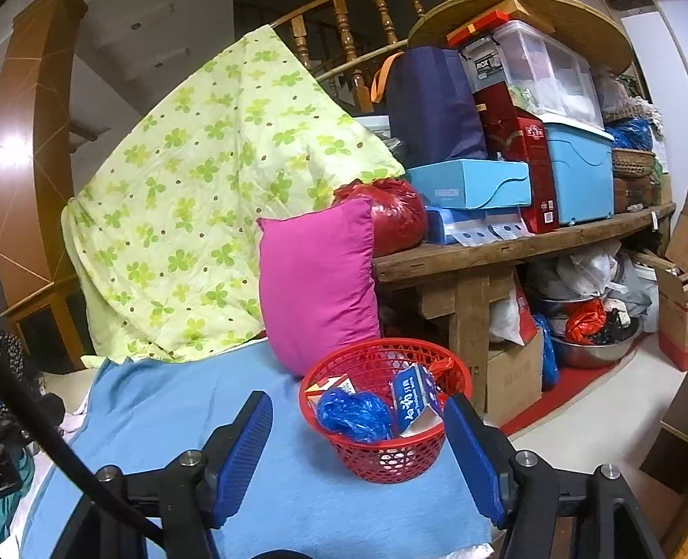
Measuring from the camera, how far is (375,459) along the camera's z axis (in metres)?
0.340

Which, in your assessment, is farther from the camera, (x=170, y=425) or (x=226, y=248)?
(x=226, y=248)

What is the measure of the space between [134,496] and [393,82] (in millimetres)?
944

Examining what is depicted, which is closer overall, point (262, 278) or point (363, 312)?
point (363, 312)

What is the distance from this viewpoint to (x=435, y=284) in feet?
2.141

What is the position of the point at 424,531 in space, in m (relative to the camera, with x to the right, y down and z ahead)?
(0.108, 0.339, 0.308)

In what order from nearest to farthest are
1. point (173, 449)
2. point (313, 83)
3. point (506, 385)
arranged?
point (173, 449), point (506, 385), point (313, 83)

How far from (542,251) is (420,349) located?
463 mm

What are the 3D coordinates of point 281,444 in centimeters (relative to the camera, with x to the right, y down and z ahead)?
(-11.4, 29.0, 48.9)

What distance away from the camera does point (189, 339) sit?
106.0cm

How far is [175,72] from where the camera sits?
9.296 feet

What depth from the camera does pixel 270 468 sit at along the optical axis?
17.00 inches

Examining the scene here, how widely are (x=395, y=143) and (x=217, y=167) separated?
2.568 feet

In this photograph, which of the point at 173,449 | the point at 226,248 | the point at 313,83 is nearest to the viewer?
the point at 173,449

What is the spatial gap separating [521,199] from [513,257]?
0.497 feet

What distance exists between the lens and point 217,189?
1.194 meters

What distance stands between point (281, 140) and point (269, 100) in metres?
0.281

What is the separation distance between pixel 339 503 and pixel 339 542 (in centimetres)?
6.4

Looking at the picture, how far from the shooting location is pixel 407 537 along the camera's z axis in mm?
301

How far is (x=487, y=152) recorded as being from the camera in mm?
760

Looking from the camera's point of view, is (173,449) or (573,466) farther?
(573,466)

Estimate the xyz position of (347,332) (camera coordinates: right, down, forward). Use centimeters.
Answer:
(0.5, 9.2, 53.4)

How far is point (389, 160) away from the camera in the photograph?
78.5 cm
